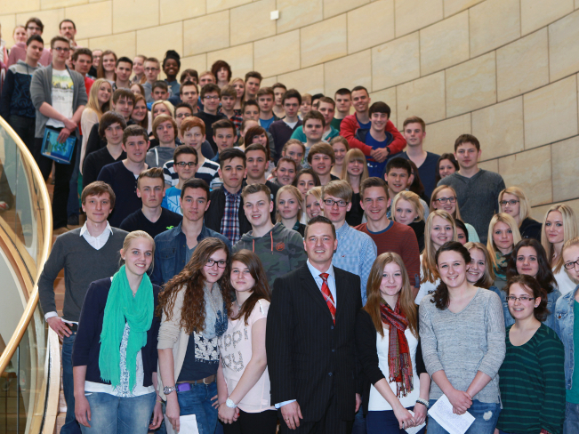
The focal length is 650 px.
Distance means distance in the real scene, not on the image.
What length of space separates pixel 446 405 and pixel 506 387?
1.27 feet

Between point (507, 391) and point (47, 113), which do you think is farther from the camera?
point (47, 113)

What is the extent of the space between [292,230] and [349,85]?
260 inches

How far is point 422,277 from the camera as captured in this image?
15.3 ft

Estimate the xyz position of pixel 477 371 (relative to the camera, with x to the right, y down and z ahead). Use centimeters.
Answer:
(103, 85, 360)

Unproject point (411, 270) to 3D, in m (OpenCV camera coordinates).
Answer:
(0.84, 0.37, 4.53)

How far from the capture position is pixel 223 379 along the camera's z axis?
3.74 m

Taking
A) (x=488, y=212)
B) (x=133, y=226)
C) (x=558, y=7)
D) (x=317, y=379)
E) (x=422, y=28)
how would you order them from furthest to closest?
(x=422, y=28)
(x=558, y=7)
(x=488, y=212)
(x=133, y=226)
(x=317, y=379)

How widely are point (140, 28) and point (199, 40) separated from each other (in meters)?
1.57

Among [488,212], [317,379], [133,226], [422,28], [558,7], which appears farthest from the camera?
[422,28]

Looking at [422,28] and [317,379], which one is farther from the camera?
[422,28]

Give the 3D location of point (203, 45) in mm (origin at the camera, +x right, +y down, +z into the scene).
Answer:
(-1696, -3368, 12901)

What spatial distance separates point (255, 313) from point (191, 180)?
4.26ft

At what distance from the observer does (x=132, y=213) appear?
4934 mm

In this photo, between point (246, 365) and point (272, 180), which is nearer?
point (246, 365)

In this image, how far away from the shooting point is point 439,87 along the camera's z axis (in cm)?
910

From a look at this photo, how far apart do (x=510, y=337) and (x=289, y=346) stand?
4.34 feet

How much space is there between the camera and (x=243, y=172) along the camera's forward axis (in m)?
5.30

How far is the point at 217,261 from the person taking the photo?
3.85m

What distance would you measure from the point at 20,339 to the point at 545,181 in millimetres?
5548

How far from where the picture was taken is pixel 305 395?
3.53m

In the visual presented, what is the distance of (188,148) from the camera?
226 inches

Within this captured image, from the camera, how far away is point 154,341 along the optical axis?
12.6ft
